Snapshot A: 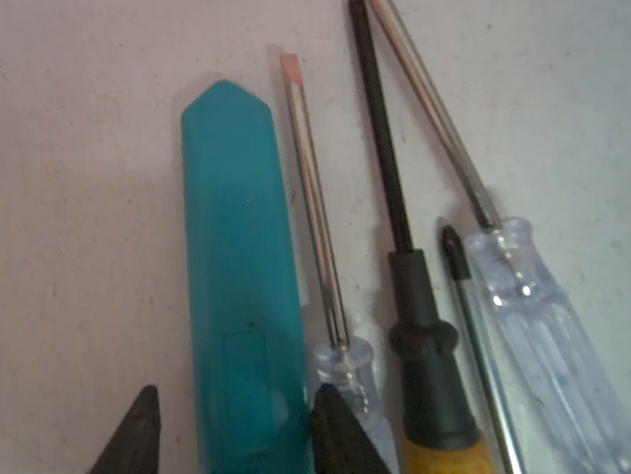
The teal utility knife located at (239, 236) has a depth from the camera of 98 mm.
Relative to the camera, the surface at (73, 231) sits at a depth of 99 mm.
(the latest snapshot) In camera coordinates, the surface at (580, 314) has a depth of 130 mm.
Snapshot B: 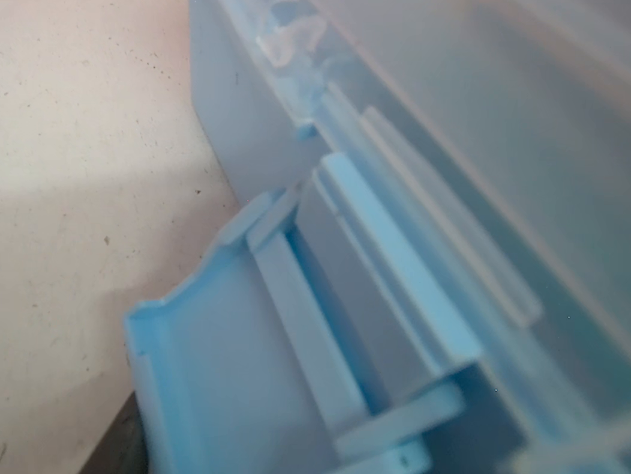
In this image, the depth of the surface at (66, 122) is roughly 144 mm.
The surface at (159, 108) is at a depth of 160 mm.
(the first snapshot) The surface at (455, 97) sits 117 mm from the camera.
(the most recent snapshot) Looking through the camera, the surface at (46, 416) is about 96 mm away.
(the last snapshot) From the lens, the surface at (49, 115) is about 144 mm away.
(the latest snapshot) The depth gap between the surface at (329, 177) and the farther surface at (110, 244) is 58 mm.
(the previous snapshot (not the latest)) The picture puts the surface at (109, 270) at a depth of 102 mm.
